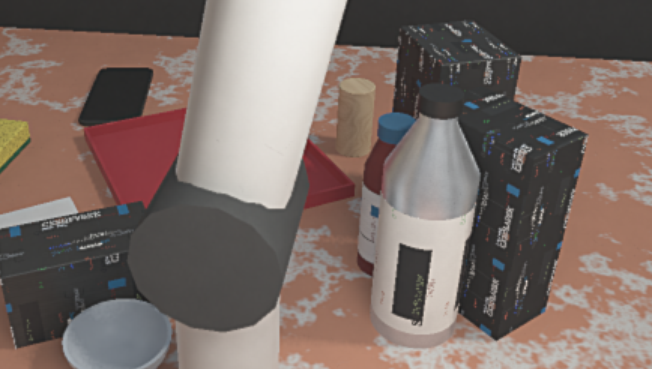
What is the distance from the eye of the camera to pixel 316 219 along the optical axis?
75.3 centimetres

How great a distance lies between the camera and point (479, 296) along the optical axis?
0.624 m

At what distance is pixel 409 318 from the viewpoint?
0.600 meters

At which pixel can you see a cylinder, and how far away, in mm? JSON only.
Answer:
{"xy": [355, 117], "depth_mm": 827}

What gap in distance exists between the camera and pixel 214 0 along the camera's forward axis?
12.68 inches

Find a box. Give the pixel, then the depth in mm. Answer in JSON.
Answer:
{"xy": [65, 269], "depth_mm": 566}

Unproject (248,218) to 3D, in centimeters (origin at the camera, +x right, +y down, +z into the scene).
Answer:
(-3.6, 1.6, 35.6)

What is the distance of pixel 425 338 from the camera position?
610mm

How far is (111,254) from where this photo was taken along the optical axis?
1.895ft

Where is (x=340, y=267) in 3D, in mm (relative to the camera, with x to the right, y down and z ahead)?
(12, 74, 693)

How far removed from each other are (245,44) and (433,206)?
0.848 feet

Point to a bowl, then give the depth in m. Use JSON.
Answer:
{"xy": [117, 341], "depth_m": 0.595}

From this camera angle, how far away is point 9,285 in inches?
21.77

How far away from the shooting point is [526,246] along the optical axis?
587 mm
